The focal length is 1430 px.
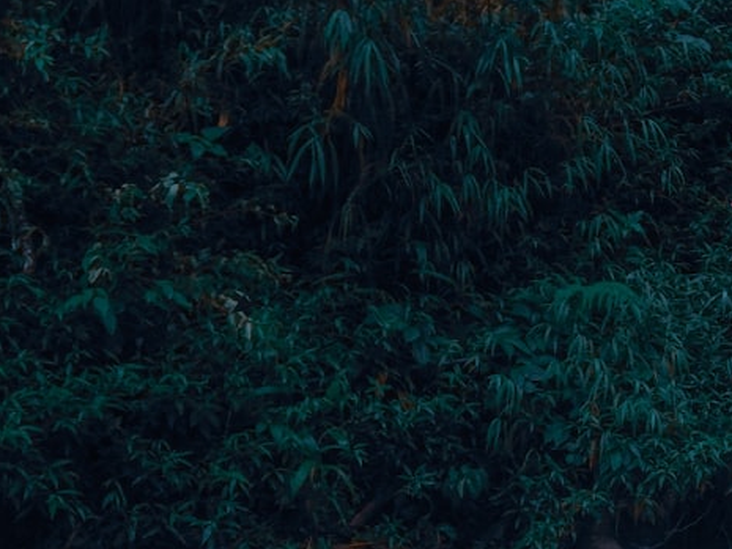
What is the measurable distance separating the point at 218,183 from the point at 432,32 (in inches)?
41.7

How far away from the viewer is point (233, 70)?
5.74 m

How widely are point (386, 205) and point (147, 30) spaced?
1.17 meters

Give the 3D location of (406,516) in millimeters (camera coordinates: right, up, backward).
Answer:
(154, -911, -5369)

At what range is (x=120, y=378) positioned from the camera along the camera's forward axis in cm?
487

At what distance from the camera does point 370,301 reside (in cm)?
564

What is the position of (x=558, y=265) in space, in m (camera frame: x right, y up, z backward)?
(0.79, 0.04, -5.87)

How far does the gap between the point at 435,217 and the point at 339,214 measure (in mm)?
378

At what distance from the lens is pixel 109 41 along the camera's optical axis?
5711mm

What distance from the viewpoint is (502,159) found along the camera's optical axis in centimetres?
588

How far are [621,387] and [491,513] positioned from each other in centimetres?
69

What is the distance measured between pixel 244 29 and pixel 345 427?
1612mm

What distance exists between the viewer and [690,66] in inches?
262

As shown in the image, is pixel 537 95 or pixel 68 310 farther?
pixel 537 95

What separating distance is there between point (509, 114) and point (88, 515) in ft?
7.51

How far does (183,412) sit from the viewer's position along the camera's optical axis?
501 centimetres

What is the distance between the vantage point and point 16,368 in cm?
478

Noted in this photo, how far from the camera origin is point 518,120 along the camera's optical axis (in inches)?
231

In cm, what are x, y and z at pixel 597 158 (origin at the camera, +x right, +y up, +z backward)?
(98, 49, -598)

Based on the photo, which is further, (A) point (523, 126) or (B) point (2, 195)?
(A) point (523, 126)
